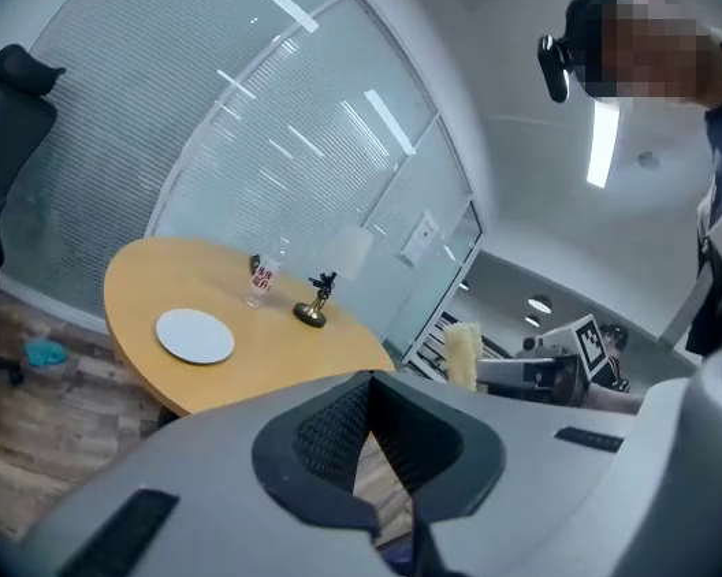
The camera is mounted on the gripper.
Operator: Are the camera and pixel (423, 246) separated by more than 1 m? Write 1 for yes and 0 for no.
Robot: 1
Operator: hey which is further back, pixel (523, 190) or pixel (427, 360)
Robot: pixel (427, 360)
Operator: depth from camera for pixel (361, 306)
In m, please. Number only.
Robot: 1.82
